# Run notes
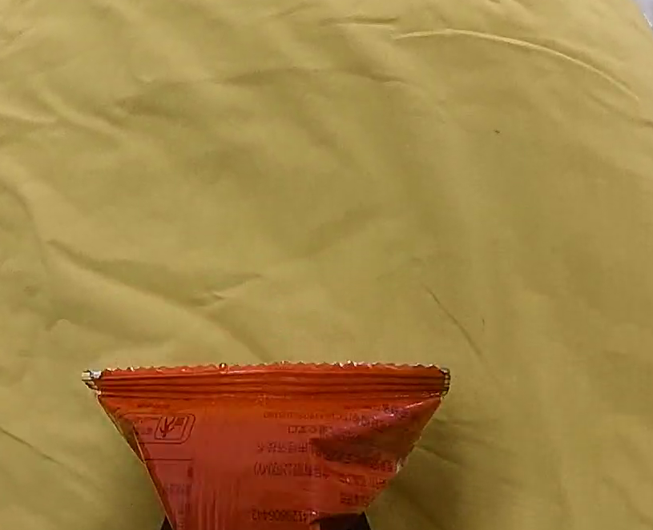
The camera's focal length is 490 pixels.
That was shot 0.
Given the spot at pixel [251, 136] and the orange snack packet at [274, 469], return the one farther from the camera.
The spot at pixel [251, 136]

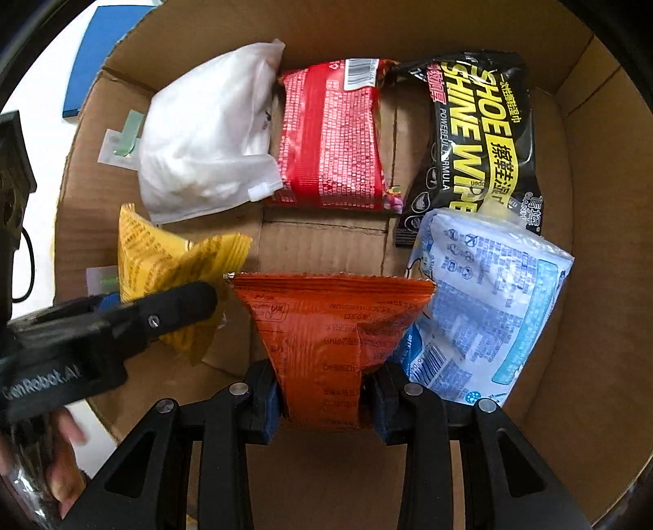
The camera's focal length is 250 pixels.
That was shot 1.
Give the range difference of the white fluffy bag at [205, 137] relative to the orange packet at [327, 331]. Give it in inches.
0.8 inches

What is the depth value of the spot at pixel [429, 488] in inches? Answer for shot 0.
5.1 inches

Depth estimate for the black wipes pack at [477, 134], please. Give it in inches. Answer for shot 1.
3.3 inches

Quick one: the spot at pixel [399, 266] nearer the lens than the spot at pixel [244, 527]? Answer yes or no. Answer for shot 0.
No

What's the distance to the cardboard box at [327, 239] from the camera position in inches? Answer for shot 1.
5.6 inches

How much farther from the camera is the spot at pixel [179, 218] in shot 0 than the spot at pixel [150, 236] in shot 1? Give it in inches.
1.5 inches

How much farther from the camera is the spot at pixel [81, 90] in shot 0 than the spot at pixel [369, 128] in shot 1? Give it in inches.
2.1 inches

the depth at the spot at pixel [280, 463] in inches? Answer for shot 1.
6.6 inches

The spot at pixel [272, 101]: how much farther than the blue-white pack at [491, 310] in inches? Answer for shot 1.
2.4 inches

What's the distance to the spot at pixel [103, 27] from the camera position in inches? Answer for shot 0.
6.1 inches

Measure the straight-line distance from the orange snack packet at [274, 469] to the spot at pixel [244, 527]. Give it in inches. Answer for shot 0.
0.5 inches

